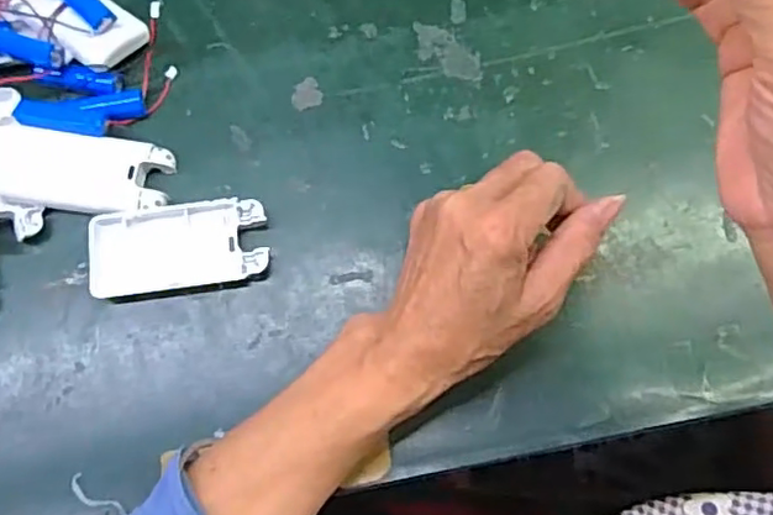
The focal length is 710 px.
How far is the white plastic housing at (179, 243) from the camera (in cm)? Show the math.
Edge pixels: (89, 272), (269, 249)
Actual size ~ 9.9 cm
Size in pixels = sqrt((269 - 89)**2 + (272 - 249)**2) = 181 px
Depth = focal length * actual size / size in pixels = 710 * 9.9 / 181 = 38.8 cm
